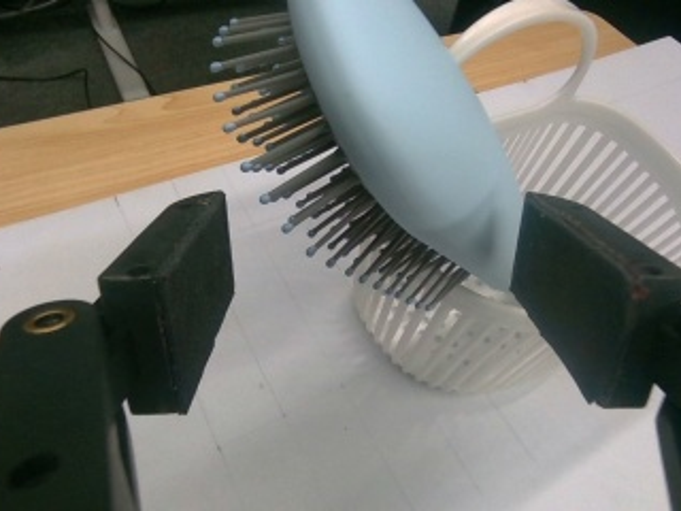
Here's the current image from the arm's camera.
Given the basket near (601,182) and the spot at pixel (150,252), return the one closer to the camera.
I'd say the spot at pixel (150,252).

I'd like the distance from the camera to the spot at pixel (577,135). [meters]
0.221 m from the camera.

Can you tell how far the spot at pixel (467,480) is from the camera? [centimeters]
It's roughly 20.1 cm from the lens.

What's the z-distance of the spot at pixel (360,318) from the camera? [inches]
Approximately 9.1 in.

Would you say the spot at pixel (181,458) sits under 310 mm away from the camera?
yes

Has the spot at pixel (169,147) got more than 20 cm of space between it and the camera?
yes

